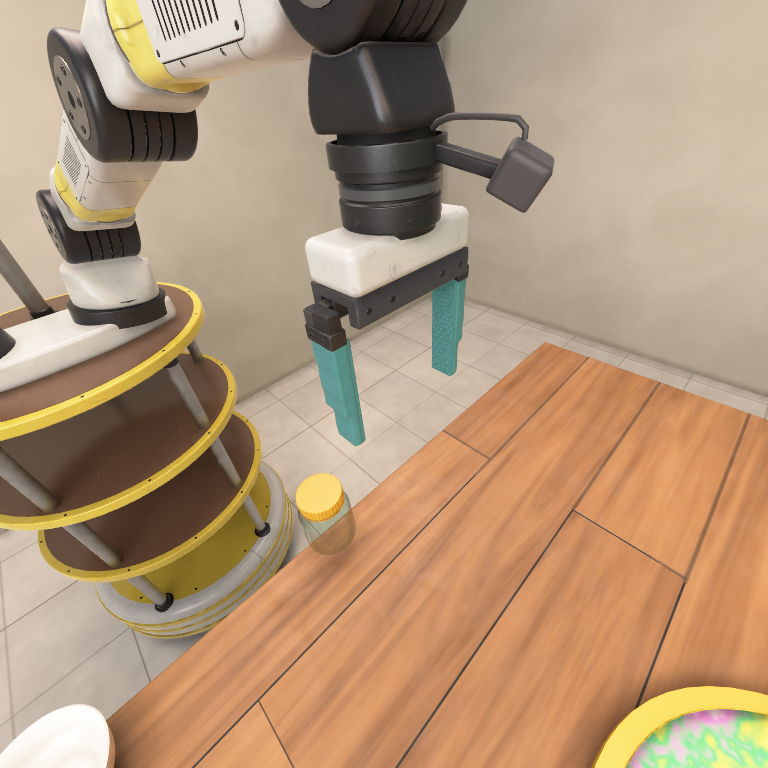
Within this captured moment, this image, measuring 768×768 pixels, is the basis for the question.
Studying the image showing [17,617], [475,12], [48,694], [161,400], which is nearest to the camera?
[161,400]

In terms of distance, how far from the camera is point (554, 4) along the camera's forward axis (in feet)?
5.08

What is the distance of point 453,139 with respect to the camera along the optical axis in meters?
2.16

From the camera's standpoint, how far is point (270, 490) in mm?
1252

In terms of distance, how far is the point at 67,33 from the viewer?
31.0 cm

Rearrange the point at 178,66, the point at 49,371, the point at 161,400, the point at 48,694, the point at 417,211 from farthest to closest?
the point at 48,694, the point at 161,400, the point at 49,371, the point at 178,66, the point at 417,211

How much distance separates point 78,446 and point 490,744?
94.9 cm

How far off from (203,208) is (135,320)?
997 millimetres

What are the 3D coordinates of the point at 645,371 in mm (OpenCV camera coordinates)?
(1372, -66, 1886)

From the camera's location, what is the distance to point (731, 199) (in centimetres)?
145.0

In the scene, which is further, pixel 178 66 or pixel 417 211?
pixel 178 66

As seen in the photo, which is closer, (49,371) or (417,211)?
(417,211)

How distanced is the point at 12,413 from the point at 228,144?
4.340ft

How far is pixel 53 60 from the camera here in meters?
0.34

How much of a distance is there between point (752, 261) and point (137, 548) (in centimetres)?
238.9

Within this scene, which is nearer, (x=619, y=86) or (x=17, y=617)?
(x=17, y=617)

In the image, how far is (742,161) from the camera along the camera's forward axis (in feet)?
4.53

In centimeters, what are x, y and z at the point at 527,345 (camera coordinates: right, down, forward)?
(86.1, -23.1, 215.8)

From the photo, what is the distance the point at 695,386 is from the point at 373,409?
159.1 centimetres

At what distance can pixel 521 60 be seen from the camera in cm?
172.7

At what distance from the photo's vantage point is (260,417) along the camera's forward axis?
1849 millimetres

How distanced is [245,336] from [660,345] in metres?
2.16

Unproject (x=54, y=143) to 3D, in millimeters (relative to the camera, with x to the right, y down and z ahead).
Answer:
(-1017, -742, 1109)
